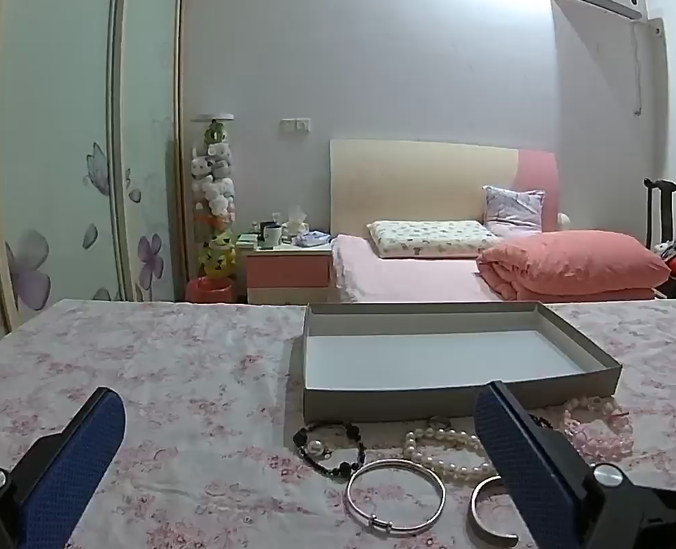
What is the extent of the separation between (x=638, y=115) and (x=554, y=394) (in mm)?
3314

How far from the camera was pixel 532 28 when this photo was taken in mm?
2294

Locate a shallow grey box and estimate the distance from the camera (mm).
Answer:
(458, 407), 352 mm

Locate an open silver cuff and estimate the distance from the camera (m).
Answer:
[487,510], 0.246 m

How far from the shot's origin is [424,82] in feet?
7.727

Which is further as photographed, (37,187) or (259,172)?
(259,172)

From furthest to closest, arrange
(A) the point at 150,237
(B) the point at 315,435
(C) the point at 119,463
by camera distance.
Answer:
(A) the point at 150,237 → (B) the point at 315,435 → (C) the point at 119,463

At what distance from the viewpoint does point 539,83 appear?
2396 millimetres

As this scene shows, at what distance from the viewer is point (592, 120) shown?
2477 mm

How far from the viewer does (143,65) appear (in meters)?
1.672

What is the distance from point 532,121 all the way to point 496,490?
2744mm

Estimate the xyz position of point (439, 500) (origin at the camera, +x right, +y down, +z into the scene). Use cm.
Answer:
(7.4, 15.7, 26.0)

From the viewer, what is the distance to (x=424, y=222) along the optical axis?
2.453 m

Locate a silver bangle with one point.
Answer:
(396,487)

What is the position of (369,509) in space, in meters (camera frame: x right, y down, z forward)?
(0.024, 0.159, 0.254)

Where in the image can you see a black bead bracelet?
(330,448)

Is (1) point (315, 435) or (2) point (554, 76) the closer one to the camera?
(1) point (315, 435)

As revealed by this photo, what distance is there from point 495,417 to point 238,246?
2230 millimetres

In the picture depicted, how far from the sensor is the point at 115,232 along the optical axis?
1556mm

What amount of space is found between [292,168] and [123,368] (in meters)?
2.141

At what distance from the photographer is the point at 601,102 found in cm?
245.3
